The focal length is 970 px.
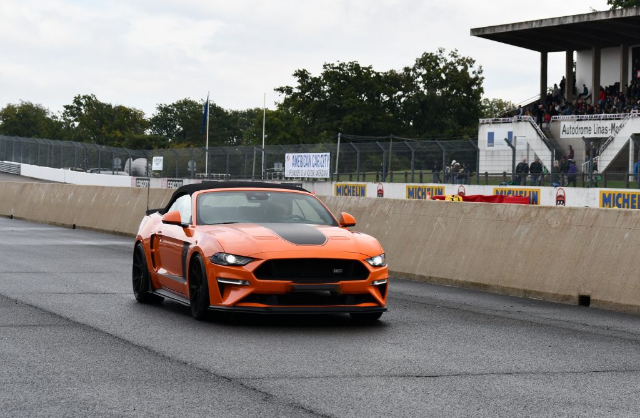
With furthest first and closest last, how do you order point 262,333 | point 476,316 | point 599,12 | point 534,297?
point 599,12
point 534,297
point 476,316
point 262,333

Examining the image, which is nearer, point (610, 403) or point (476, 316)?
point (610, 403)

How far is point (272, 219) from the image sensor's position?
979 centimetres

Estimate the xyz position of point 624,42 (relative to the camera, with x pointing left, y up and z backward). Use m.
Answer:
(-19.08, 10.45, -60.75)

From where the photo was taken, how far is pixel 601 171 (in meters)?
31.2

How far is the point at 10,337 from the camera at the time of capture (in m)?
8.02

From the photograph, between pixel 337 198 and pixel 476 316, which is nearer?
pixel 476 316

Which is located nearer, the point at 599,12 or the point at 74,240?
the point at 74,240

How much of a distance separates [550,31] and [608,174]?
104 ft

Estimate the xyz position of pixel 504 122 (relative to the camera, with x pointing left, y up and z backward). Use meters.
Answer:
(-10.76, 5.04, -56.41)

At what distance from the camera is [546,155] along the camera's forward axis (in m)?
33.8

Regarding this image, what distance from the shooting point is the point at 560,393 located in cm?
607

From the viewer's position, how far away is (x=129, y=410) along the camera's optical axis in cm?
541

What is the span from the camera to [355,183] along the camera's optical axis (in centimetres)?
4003

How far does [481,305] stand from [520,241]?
1.72 meters

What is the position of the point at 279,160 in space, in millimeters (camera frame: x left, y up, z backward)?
(1878, 2250, -44406)

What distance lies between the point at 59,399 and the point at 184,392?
73 centimetres

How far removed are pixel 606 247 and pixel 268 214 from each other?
4.10 metres

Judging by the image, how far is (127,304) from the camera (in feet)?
34.4

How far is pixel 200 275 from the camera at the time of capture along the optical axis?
902 centimetres

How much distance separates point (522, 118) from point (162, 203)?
35540 millimetres

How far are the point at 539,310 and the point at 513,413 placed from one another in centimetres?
543

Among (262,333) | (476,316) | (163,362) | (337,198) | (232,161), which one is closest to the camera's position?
(163,362)
